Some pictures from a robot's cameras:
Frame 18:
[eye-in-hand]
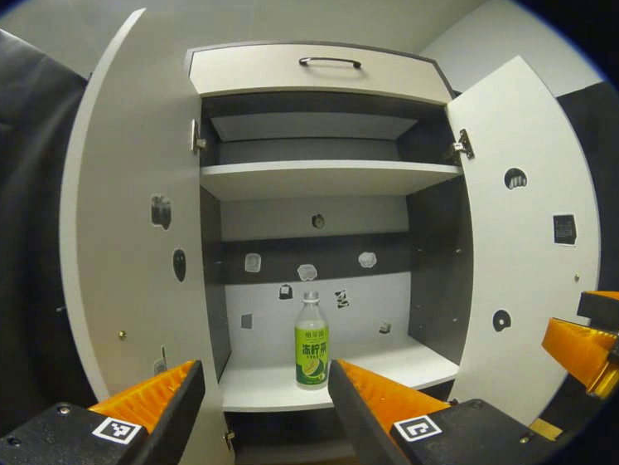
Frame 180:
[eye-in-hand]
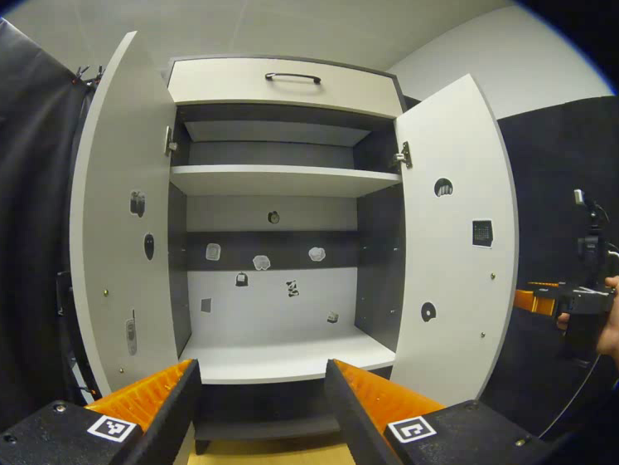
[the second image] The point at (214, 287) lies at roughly 645 millimeters from the camera.
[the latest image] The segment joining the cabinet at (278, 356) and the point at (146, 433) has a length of 542 millimeters.
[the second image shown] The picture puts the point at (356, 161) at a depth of 747 millimeters.
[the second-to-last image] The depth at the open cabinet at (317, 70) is 384 millimeters.
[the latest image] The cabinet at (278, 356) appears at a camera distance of 540 millimeters.
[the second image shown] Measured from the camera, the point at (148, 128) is 283 millimeters away.
